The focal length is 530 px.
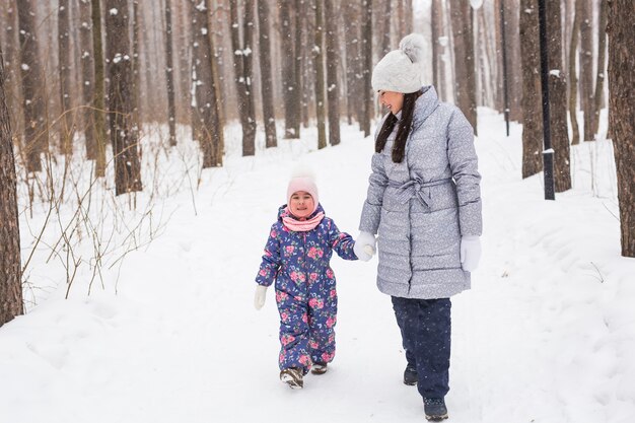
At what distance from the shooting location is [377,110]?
26172 mm

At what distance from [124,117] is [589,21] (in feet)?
43.1

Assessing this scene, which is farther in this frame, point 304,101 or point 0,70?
point 304,101

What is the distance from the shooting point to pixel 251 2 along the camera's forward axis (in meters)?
16.3

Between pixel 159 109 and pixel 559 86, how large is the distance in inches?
570

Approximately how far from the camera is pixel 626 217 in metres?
3.58

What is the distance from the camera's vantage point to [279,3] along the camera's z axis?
1689cm

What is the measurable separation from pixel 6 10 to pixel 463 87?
13.0 m

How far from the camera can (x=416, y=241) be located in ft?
9.30

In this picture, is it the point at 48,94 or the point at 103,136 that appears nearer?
the point at 48,94

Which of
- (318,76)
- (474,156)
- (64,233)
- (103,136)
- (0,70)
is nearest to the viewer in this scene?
(474,156)

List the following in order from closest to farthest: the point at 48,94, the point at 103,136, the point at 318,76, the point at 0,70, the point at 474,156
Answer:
1. the point at 474,156
2. the point at 0,70
3. the point at 48,94
4. the point at 103,136
5. the point at 318,76

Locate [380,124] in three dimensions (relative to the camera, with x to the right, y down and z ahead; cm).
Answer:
(37, -51, 310)

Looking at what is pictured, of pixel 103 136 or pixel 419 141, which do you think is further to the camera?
pixel 103 136

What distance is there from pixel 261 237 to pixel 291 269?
3.27 meters

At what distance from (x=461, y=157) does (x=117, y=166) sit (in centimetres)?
655

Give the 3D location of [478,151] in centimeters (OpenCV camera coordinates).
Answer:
(409, -152, 1345)

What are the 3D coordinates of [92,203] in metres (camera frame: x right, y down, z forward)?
(-3.23, -0.12, 7.60)

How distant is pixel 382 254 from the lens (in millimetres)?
2998

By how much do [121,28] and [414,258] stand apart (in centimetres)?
754

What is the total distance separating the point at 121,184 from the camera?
26.6ft

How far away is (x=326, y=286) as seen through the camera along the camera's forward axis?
342cm

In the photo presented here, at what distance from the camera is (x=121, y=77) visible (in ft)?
27.9
